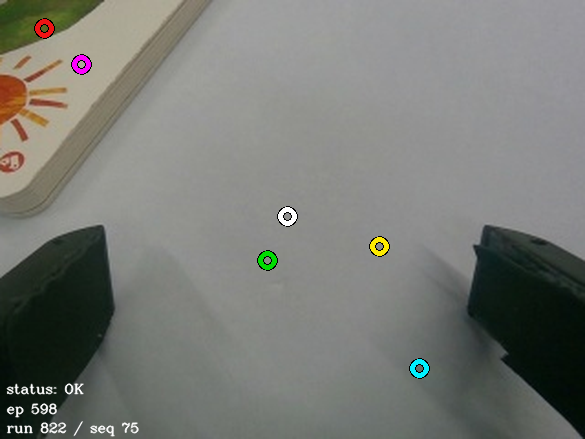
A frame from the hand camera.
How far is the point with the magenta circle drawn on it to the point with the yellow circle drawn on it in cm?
10.2 centimetres.
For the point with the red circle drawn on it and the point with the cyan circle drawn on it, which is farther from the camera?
The point with the red circle drawn on it.
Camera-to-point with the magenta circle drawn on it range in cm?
11.4 centimetres.
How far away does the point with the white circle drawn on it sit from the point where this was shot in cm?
10.8 centimetres.
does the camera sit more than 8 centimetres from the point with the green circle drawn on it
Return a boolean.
True
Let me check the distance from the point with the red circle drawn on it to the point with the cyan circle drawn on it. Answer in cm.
14.6 centimetres.
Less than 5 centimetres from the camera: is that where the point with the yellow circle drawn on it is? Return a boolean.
False
